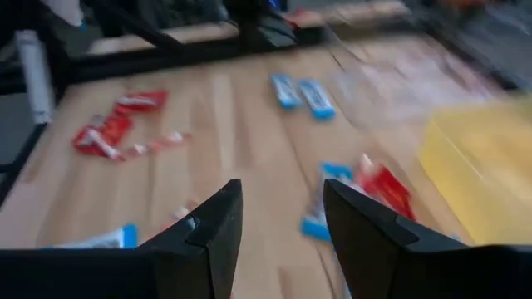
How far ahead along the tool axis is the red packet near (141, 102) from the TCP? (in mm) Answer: 348 millimetres
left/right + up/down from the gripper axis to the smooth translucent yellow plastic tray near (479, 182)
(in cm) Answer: 18.5 centimetres right; 5.9 centimetres down
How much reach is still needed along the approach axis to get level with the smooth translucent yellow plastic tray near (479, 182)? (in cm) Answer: 12.1 centimetres
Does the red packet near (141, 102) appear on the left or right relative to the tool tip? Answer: left
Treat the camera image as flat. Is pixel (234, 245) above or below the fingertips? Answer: below
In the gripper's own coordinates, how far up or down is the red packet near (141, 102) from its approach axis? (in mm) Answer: 32 millimetres down
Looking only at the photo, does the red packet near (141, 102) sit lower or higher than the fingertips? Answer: higher
